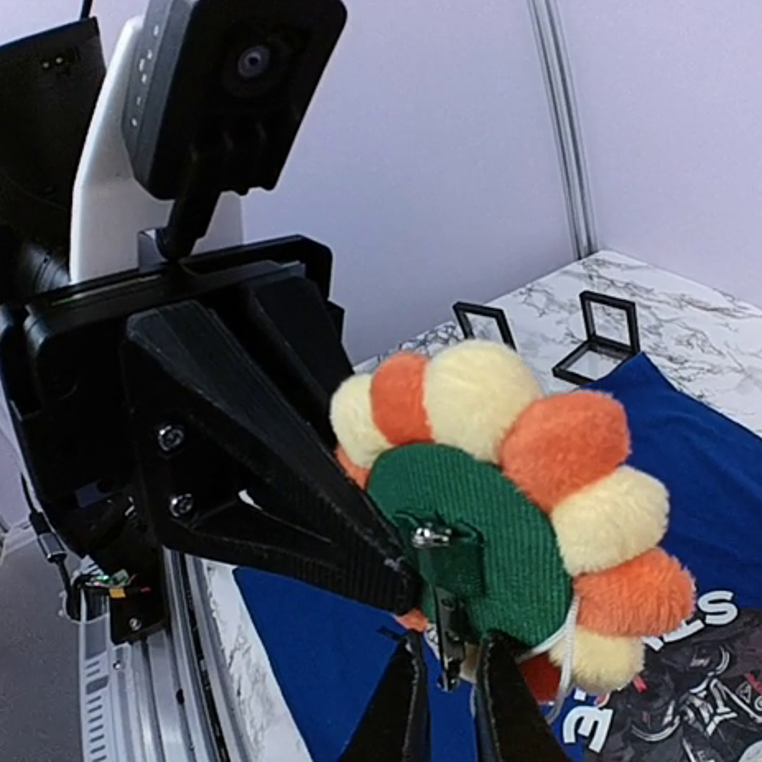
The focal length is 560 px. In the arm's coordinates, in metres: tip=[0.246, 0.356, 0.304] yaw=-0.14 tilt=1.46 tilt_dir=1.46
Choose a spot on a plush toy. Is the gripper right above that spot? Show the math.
Plush toy: pixel (491, 473)
Where the gripper would land: (448, 654)
Gap right in the image: about 0.015 m
Gap up in the image: about 0.008 m
Image right, in the arm's axes = (cos(yaw), sin(yaw)) = (cos(-0.14), sin(-0.14)) = (0.990, -0.140)
Image up, in the arm's axes = (-sin(yaw), cos(yaw)) = (0.140, 0.990)
Move = gap right * image right + gap up * image up = 0.015 * (0.990, -0.140) + 0.008 * (0.140, 0.990) = (0.016, 0.006) m
Goal = tip + move = (0.246, 0.356) + (0.016, 0.006) = (0.262, 0.362) m
Length of the move = sqrt(0.016^2 + 0.006^2) = 0.017 m
Lined up (within 0.02 m)? 0.017 < 0.02, so yes
